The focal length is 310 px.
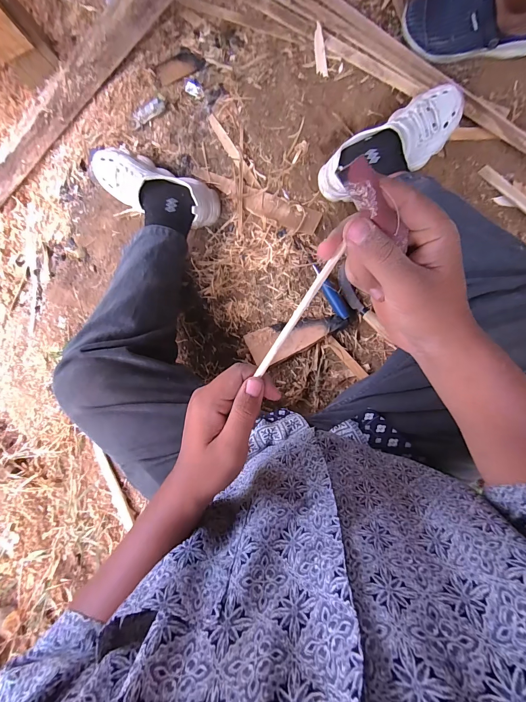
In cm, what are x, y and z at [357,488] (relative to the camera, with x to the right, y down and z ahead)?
(9.8, 14.2, 32.1)

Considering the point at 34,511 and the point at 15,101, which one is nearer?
the point at 34,511

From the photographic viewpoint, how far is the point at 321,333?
64.6 cm

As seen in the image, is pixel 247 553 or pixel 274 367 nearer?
pixel 247 553

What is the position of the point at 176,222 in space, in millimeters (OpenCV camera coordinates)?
(-185, -275, 670)

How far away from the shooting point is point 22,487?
2.656 ft

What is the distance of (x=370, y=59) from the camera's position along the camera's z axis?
2.224 ft

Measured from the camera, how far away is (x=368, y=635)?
0.191 meters

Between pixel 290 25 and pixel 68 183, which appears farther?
pixel 68 183

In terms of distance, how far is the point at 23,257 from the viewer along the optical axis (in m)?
1.082

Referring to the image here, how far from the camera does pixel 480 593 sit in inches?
8.02

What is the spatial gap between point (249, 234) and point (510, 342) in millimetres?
537

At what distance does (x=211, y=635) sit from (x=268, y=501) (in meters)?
0.115

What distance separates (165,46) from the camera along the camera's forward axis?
78.2 centimetres

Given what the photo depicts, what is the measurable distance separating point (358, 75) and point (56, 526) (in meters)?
1.284

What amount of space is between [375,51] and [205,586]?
0.978 metres

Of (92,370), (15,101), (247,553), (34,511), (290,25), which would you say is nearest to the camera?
(247,553)

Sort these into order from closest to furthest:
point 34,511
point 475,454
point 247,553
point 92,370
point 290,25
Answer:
point 247,553 < point 475,454 < point 92,370 < point 290,25 < point 34,511

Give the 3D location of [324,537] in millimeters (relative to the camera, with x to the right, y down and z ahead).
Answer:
(51, 157, 263)

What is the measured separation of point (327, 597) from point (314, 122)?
85.7cm

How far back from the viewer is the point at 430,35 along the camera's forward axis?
2.131 ft

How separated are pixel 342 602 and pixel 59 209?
1.138 metres

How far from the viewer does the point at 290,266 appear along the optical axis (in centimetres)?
68.8
